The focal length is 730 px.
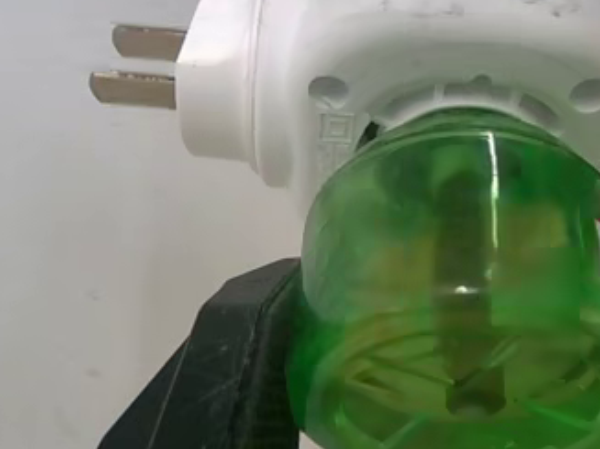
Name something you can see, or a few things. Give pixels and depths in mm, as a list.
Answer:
- green translucent liquid bottle (466, 319): 71 mm

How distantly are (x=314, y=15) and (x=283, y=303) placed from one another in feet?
0.13

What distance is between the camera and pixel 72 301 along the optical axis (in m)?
0.37

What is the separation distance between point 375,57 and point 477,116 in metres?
0.02

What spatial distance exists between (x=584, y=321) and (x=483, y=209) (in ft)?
0.05

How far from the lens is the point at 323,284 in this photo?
0.267ft

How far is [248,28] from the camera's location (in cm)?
10.6

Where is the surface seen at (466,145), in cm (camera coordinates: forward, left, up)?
(7.9, -1.9, 0.9)

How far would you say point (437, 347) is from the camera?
74 mm

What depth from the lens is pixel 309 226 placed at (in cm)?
8.9

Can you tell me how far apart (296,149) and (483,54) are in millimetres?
31

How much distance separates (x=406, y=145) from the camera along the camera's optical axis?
0.08m

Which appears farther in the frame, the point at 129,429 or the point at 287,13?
the point at 287,13

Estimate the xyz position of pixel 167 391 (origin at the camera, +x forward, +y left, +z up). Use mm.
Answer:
(71, 12, -16)

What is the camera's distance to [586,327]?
0.07 m

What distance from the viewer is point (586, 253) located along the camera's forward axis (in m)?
0.07
